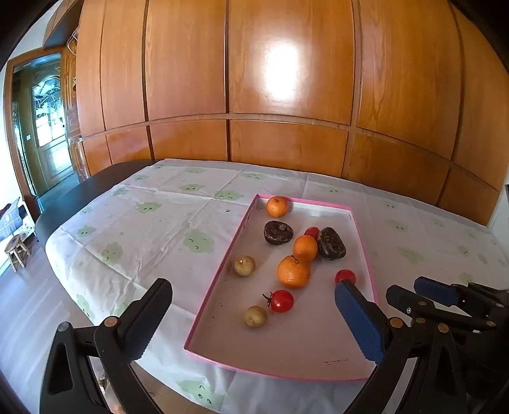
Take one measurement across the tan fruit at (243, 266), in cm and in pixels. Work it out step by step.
Real size ≈ 2.7 cm
Endpoints: (236, 272), (254, 259)
Apparent size = sqrt((254 - 236)^2 + (272 - 259)^2) = 22 px
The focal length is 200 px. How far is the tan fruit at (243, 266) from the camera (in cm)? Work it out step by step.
Distance = focal length * real size / apparent size = 200 * 2.7 / 22 = 24.5 cm
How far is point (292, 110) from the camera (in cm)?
48.8
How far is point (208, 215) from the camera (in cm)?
36.9
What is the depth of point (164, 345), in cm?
16.8
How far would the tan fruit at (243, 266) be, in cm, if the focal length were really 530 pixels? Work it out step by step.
Distance = focal length * real size / apparent size = 530 * 2.7 / 22 = 65.0 cm
